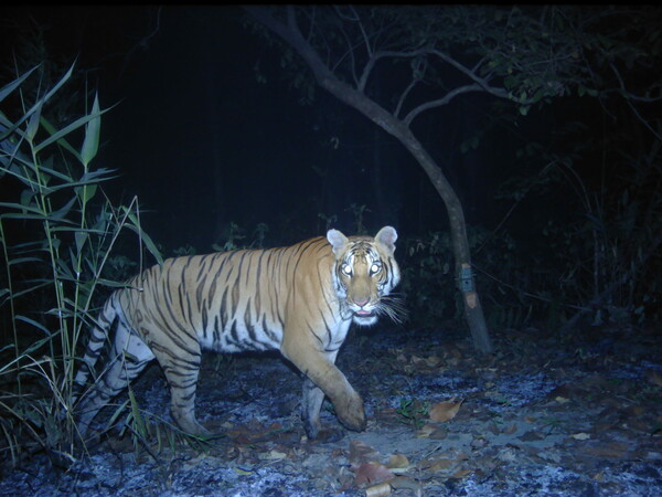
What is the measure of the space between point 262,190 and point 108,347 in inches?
416

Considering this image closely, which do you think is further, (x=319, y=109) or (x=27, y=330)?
(x=319, y=109)

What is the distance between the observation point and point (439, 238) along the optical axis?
6.80m

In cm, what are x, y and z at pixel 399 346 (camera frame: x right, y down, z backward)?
(71, 101, -601)

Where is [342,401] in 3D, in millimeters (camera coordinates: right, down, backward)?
(68, 895, -3408)

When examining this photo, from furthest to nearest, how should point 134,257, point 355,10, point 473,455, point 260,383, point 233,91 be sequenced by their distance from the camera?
point 233,91 → point 134,257 → point 355,10 → point 260,383 → point 473,455

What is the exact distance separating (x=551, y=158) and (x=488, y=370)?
2876mm

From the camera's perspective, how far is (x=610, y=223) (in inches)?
239

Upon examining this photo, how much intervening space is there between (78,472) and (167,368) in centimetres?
91

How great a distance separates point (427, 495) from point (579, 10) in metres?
4.16

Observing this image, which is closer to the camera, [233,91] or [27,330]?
[27,330]

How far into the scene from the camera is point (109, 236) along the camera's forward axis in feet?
19.0

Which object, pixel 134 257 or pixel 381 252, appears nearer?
pixel 381 252

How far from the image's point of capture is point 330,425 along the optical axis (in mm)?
3898

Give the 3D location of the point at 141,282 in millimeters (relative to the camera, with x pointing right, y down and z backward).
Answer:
(-1341, 239, -4125)

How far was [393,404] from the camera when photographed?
13.7ft

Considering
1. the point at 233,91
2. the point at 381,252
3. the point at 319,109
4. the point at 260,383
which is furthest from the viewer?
the point at 233,91

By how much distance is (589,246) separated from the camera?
6.36 m

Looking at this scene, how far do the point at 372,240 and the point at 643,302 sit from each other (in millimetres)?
3877

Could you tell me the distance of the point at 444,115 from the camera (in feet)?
34.5

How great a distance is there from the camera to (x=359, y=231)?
239 inches

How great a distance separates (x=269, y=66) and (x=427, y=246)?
6.86 metres

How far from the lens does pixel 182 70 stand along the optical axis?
13.4 m
